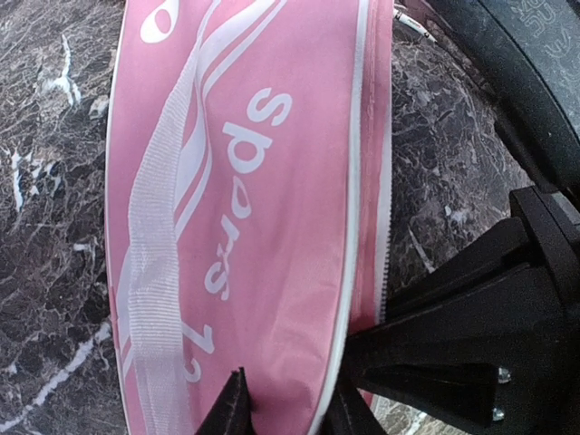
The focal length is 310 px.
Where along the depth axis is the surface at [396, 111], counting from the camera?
175 millimeters.

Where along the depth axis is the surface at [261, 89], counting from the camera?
98 millimeters.

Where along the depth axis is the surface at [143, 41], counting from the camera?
156 millimeters.

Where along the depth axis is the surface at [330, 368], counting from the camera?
69 millimeters.

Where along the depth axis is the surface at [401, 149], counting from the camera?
171 millimeters.

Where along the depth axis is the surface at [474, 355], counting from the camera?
63 millimeters.

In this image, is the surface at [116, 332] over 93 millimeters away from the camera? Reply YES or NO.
YES.

